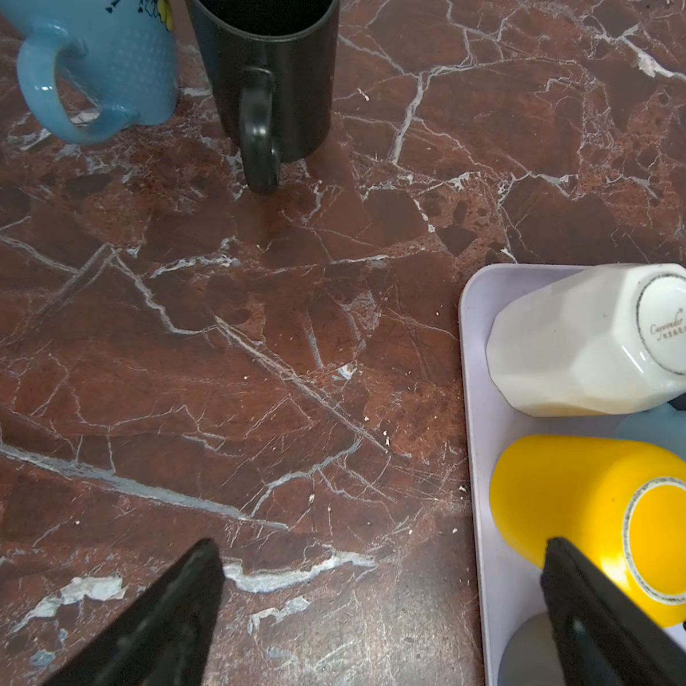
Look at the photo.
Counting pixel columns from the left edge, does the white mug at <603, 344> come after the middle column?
yes
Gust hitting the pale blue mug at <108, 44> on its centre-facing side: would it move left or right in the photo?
left
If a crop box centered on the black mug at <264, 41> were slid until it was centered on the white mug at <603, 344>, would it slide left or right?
right
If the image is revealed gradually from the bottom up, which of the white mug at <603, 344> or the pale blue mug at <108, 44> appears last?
the pale blue mug
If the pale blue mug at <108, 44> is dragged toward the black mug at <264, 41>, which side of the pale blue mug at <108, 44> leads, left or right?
right
